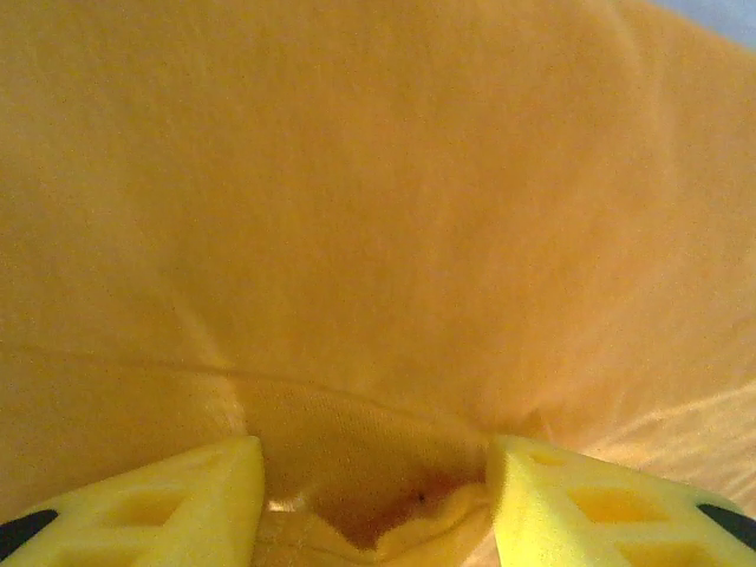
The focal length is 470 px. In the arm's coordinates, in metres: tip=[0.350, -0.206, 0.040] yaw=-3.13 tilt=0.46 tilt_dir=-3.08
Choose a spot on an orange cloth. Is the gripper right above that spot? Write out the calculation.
Orange cloth: at (390, 473)
Where the gripper would land: (357, 433)
Offset right in the image ~ 0.007 m
Offset up in the image ~ -0.012 m
Image right, in the arm's axes = (cos(yaw), sin(yaw)) = (cos(-3.13), sin(-3.13)) = (-1.000, -0.012)
Image up, in the arm's axes = (-sin(yaw), cos(yaw)) = (0.012, -1.000)
Move = offset right * image right + offset up * image up = 0.007 * (-1.000, -0.012) + (-0.012) * (0.012, -1.000) = (-0.007, 0.012) m
New position = tip + move = (0.350, -0.206) + (-0.007, 0.012) = (0.343, -0.194) m
Distance to move = sqrt((-0.007)**2 + 0.012**2) = 0.014 m
Lined up (within 0.02 m)? 0.014 < 0.02, so yes
